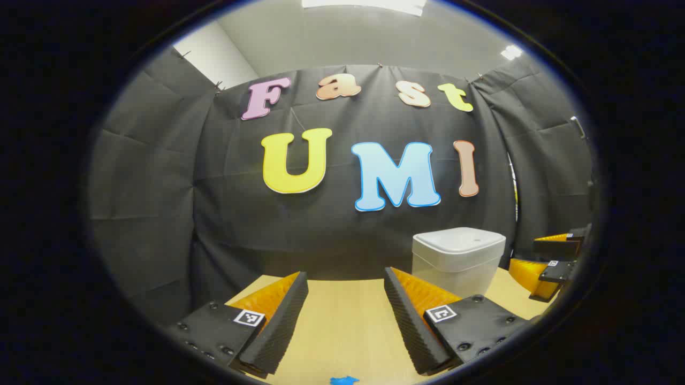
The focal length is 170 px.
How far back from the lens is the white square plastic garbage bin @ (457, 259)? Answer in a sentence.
By my estimate, the white square plastic garbage bin @ (457, 259) is 30.1 cm from the camera.
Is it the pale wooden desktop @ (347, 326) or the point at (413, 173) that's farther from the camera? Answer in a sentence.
When the pale wooden desktop @ (347, 326) and the point at (413, 173) are compared by camera distance, the farther is the point at (413, 173).
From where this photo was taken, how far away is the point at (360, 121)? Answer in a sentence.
Measured from the camera, the point at (360, 121) is 80.9 cm away.
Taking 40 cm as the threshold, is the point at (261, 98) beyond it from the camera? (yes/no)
yes
